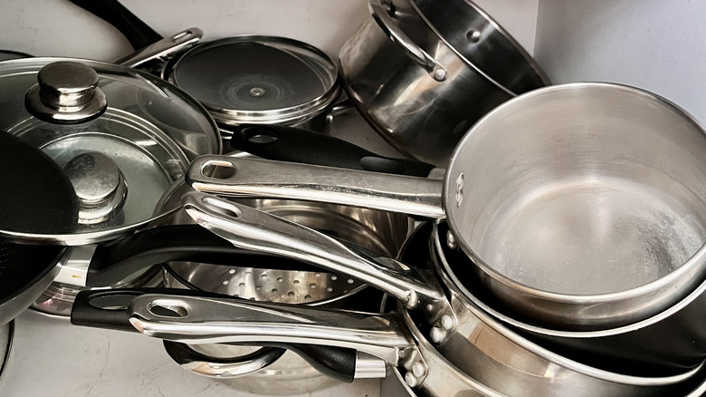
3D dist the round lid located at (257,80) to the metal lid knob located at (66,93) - 20.7 centimeters
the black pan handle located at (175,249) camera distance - 77.2 centimeters
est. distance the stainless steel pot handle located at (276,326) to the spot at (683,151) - 30.0 centimeters
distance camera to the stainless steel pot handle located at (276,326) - 71.6 centimeters
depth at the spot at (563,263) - 81.8 centimeters
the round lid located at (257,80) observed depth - 103.4 centimeters
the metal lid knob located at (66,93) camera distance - 87.7 centimeters
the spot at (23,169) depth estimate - 83.8 centimeters
